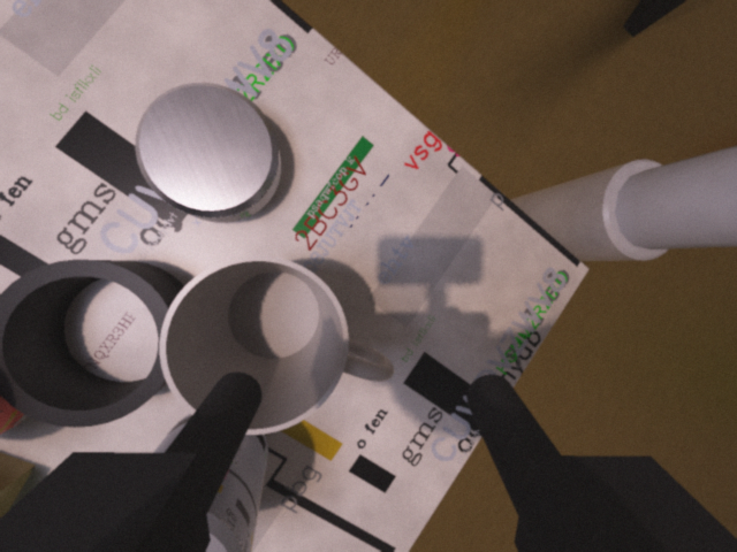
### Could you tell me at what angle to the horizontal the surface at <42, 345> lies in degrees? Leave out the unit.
90

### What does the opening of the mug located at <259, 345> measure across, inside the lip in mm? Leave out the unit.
79

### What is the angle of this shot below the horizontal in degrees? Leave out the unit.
78

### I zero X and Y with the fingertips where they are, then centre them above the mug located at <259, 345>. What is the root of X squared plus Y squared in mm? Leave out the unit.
38

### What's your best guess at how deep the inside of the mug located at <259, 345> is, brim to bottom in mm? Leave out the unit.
96

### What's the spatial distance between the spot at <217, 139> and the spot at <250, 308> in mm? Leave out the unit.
116

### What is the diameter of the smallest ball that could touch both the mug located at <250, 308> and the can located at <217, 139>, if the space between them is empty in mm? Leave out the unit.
35

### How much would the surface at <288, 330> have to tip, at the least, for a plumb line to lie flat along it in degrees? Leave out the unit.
90

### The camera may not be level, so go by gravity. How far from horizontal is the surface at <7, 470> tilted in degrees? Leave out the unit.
90

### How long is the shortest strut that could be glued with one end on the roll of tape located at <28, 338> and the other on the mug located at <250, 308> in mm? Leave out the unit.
13

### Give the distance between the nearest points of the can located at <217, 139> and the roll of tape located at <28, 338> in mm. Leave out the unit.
43

